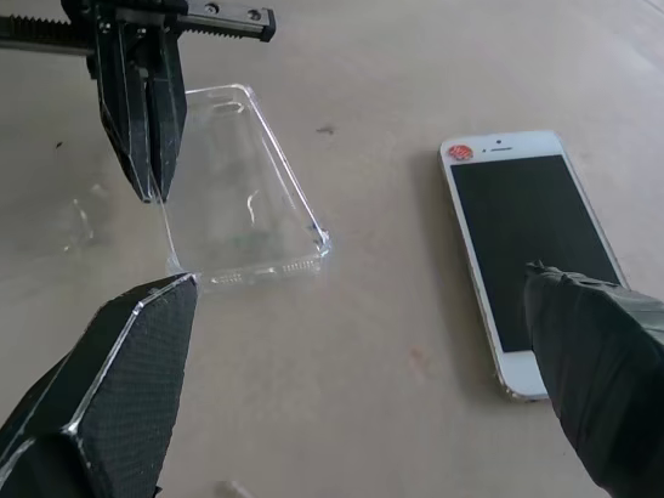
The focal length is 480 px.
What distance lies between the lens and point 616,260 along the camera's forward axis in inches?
7.39

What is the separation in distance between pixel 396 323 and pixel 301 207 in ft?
0.226

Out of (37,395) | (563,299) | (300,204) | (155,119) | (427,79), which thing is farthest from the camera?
(427,79)

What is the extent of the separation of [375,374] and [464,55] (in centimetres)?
19.1

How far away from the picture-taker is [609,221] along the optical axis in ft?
0.677

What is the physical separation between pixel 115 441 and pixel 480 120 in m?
0.227

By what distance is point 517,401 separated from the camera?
16.8cm

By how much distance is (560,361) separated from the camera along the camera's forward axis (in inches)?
3.38

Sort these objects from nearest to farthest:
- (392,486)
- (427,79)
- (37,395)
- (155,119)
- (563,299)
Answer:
(37,395) → (563,299) → (392,486) → (155,119) → (427,79)

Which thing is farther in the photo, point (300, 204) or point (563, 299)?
point (300, 204)

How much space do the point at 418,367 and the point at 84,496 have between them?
135 millimetres

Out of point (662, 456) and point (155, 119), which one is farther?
point (155, 119)

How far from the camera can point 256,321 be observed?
0.613 feet

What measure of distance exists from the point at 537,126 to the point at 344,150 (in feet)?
0.313

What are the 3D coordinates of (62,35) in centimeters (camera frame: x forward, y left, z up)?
(18.4, 10.7, 8.5)

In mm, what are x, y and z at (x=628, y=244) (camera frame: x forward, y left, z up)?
(199, -121, 2)

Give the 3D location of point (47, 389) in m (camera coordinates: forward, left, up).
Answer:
(0.059, 0.036, -0.018)

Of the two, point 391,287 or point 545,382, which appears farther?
point 391,287

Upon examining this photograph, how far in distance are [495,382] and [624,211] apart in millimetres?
99

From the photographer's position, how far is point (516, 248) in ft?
0.629

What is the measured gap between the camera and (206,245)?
0.206 meters

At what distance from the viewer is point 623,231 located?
8.00 inches

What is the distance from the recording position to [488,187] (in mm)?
209
